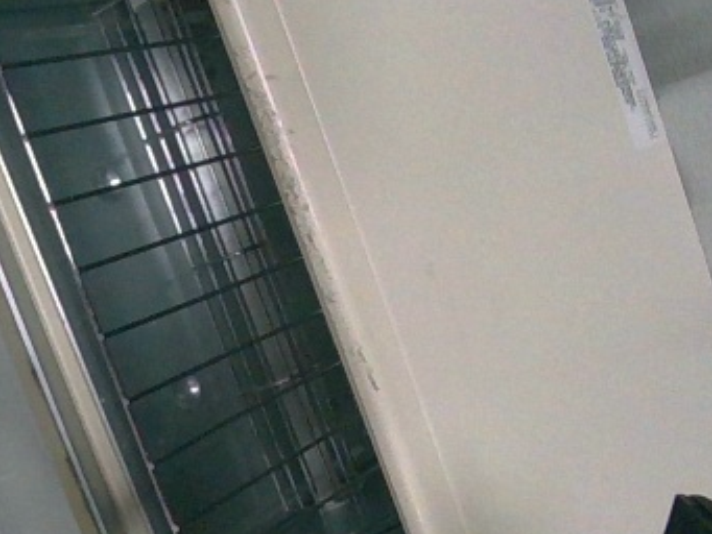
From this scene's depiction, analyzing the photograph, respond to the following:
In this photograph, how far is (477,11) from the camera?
0.261 metres

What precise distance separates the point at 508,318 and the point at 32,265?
17.3 cm

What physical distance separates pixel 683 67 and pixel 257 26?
0.209m

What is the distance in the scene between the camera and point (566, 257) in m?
0.268

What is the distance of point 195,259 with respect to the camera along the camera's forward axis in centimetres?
37.8

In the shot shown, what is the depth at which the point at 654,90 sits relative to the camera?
0.344m

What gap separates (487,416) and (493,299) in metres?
0.033

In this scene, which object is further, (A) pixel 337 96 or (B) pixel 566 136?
(B) pixel 566 136

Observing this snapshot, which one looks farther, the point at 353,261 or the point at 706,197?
the point at 706,197

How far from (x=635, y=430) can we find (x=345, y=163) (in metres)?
0.141

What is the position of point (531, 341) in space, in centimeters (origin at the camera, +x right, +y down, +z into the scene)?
(4.9, 2.1, 24.3)

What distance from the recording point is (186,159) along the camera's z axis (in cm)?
38.3

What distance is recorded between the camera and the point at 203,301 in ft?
1.234

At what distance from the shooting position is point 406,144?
0.725ft

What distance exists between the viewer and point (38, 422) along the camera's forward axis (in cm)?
32.9

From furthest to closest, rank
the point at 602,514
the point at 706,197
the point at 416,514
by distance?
the point at 706,197, the point at 602,514, the point at 416,514

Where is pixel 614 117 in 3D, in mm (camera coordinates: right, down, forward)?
(89, -52, 313)

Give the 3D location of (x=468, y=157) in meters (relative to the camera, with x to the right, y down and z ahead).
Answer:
(0.030, -0.030, 0.240)

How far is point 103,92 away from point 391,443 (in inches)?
9.45

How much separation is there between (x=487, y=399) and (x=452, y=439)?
0.76 inches

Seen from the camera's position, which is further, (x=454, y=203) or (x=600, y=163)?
(x=600, y=163)

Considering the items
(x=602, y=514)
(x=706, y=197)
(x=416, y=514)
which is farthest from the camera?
(x=706, y=197)

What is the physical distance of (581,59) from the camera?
30.4 cm
